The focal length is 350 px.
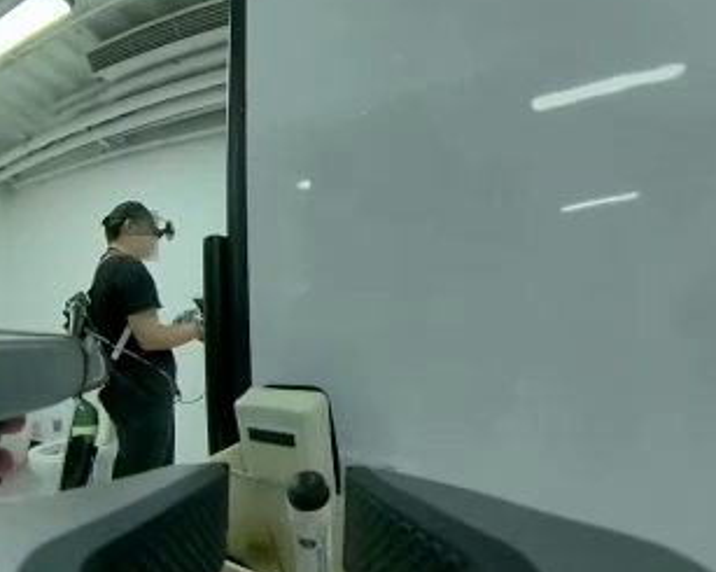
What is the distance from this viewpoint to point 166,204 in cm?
258.0

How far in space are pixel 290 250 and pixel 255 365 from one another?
0.097 m

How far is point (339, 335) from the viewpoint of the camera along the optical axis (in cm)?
25.6

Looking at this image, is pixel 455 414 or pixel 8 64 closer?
pixel 455 414

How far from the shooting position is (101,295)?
42.87 inches

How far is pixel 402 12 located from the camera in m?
0.256

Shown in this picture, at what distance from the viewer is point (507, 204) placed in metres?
0.228

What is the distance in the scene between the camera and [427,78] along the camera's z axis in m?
0.248

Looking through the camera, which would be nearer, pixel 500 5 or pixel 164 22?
pixel 500 5

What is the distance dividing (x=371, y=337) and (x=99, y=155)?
3.508m

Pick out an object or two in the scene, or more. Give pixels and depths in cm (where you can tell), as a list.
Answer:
- pale eraser (285, 458): 20.3 cm
- marker (309, 533)

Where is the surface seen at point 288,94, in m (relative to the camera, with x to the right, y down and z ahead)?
(-0.056, -0.168, 0.282)

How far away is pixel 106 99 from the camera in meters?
1.993

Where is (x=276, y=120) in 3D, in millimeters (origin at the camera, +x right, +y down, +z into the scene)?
(-67, -145, 284)

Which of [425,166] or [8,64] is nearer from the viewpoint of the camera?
[425,166]

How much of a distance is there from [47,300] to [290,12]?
3743mm

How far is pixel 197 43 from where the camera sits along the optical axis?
5.671 ft

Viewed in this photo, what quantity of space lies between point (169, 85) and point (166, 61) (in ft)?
0.530
